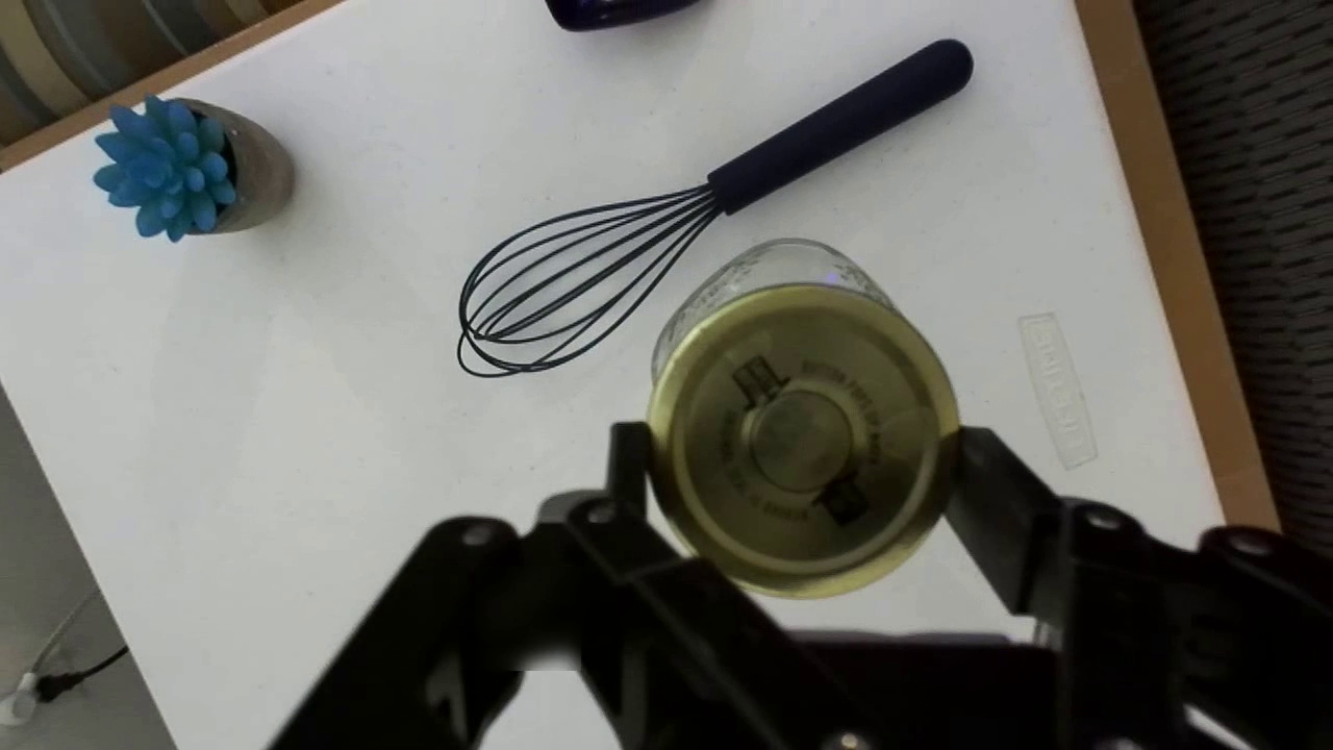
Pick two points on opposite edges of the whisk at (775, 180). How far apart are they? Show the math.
True span ≈ 26.9 cm
Endpoints: (460, 338), (963, 87)
Span in the image = √((963 − 460)² + (338 − 87)²) = 562 px
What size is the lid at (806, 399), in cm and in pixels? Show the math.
True span ≈ 6.6 cm
Endpoints: (779, 594), (822, 285)
Span in the image = √((822 − 779)² + (594 − 285)²) = 312 px
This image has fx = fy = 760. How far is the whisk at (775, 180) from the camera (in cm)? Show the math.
Depth = focal length × true span / span in the image = 760 × 26.9 / 562 = 36.4 cm
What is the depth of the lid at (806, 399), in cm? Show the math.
Depth = focal length × true span / span in the image = 760 × 6.6 / 312 = 16.1 cm
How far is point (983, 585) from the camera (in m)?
0.39
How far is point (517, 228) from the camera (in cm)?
39.2
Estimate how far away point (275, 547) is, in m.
0.45
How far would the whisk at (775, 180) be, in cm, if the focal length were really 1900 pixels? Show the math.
Depth = focal length × true span / span in the image = 1900 × 26.9 / 562 = 90.9 cm
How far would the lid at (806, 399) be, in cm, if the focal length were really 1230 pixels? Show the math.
Depth = focal length × true span / span in the image = 1230 × 6.6 / 312 = 26.0 cm
